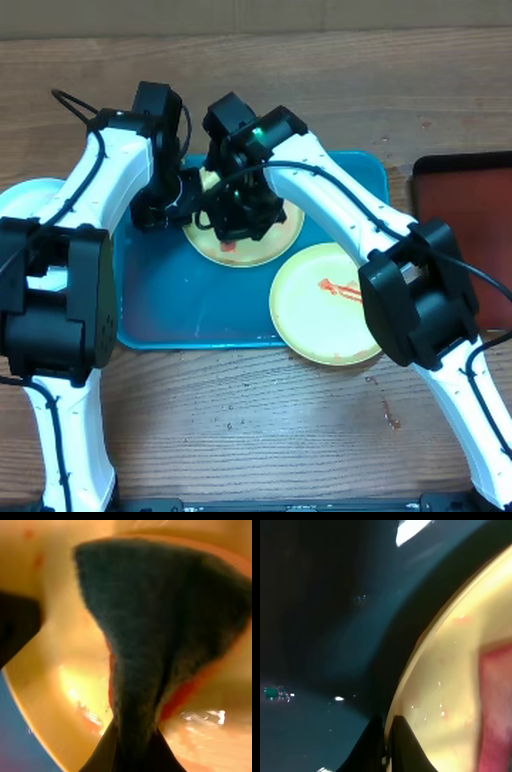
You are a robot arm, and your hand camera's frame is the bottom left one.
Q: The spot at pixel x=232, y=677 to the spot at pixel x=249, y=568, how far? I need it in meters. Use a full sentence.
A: The direct distance between the spot at pixel x=232, y=677 and the spot at pixel x=249, y=568 works out to 0.040 meters.
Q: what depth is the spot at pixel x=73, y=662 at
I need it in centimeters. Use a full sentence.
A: The z-distance from the camera to the spot at pixel x=73, y=662 is 10.7 centimeters.
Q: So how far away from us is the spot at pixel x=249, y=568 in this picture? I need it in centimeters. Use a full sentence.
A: The spot at pixel x=249, y=568 appears at a camera distance of 6.9 centimeters.
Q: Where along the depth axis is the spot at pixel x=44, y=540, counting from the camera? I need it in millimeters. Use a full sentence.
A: The range from the camera to the spot at pixel x=44, y=540 is 94 millimeters.
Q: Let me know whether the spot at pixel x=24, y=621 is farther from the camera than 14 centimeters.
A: No
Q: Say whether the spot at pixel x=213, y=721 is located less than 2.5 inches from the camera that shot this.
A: No
